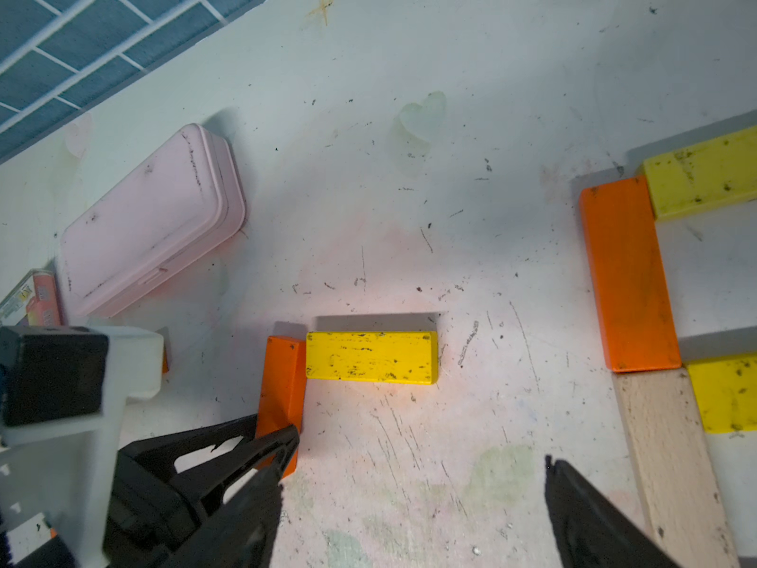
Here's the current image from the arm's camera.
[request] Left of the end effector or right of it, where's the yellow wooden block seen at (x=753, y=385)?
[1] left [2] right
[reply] [2] right
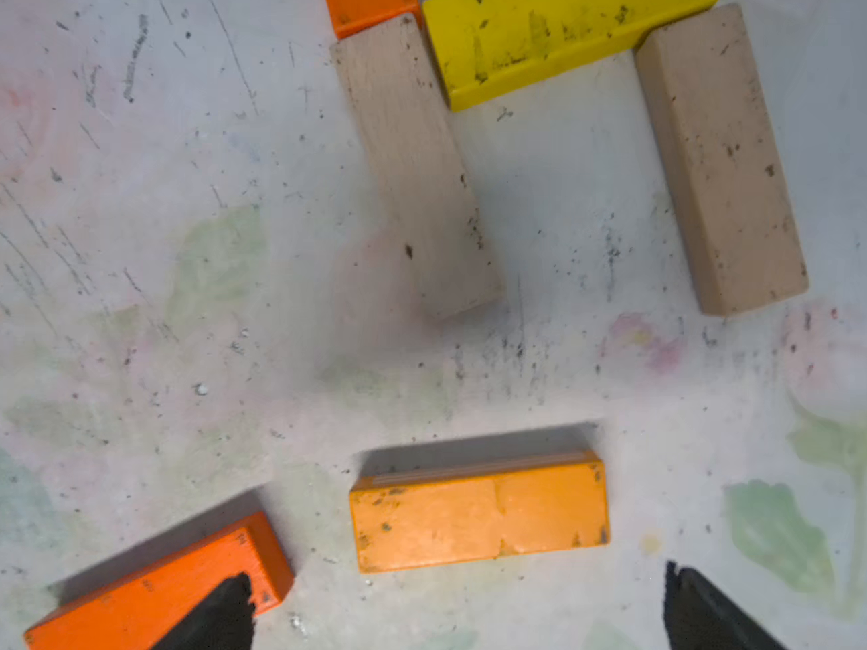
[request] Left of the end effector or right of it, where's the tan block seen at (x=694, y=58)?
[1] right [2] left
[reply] [1] right
